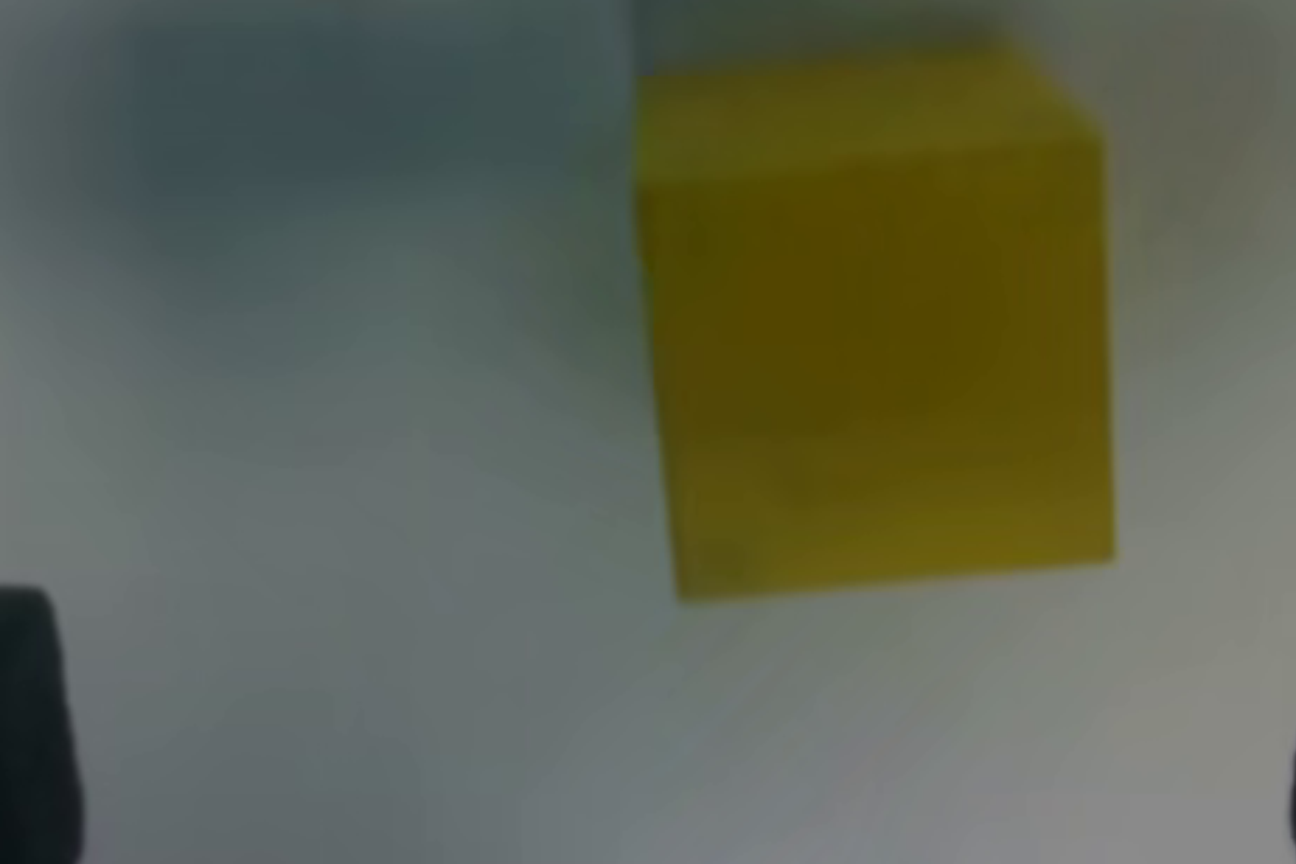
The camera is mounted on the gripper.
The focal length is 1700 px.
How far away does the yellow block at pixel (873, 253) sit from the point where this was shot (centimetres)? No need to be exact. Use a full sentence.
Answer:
The depth of the yellow block at pixel (873, 253) is 15 cm.
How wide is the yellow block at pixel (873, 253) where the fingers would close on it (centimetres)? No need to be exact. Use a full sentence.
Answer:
A grasp on the yellow block at pixel (873, 253) requires a jaw opening of about 4 cm.
